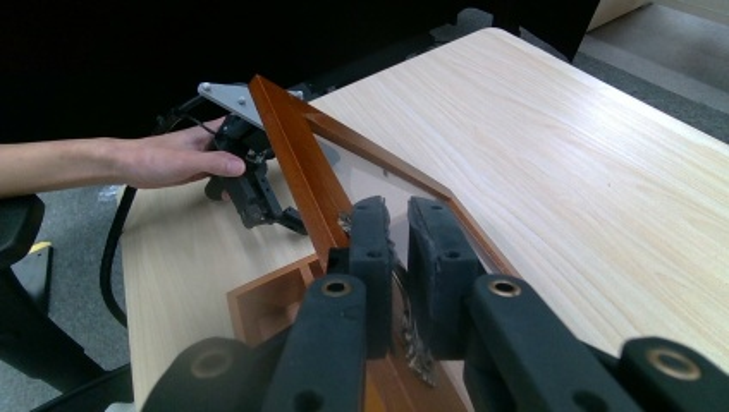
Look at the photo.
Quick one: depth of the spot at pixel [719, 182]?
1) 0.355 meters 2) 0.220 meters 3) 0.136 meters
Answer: 1
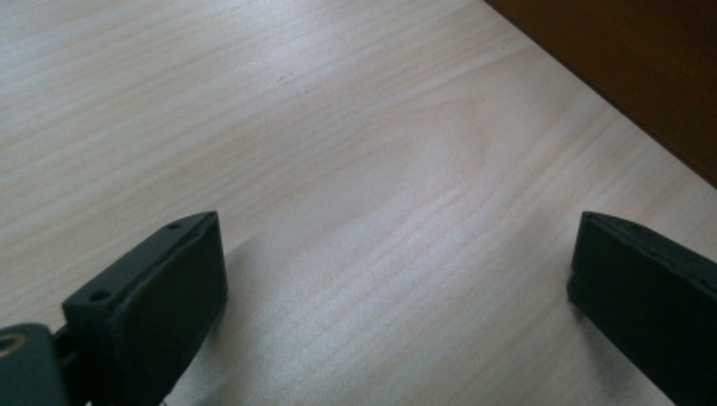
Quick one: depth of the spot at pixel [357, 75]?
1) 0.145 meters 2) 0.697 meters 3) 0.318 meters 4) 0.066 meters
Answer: 1
